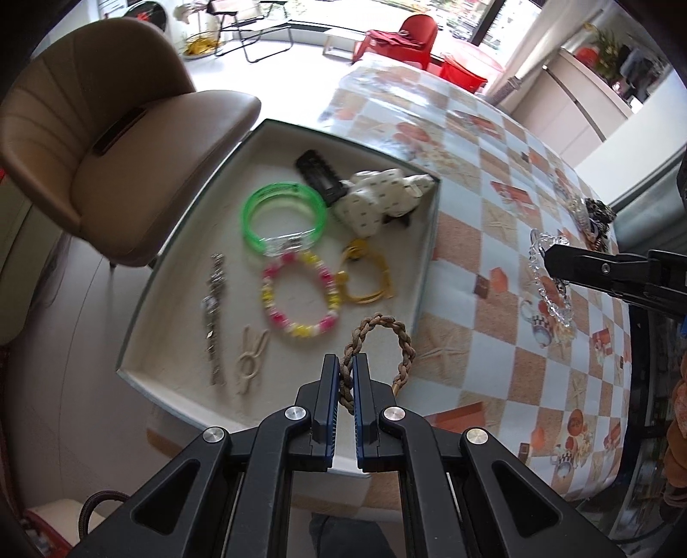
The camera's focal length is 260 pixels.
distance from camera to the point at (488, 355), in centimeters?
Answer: 24.8 centimeters
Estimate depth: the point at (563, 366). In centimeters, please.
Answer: 26.7 centimeters
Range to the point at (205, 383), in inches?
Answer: 7.3 inches
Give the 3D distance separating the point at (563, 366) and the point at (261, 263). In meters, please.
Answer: 0.402 meters
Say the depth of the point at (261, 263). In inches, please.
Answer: 8.9 inches
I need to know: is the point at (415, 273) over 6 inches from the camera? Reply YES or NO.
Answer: YES
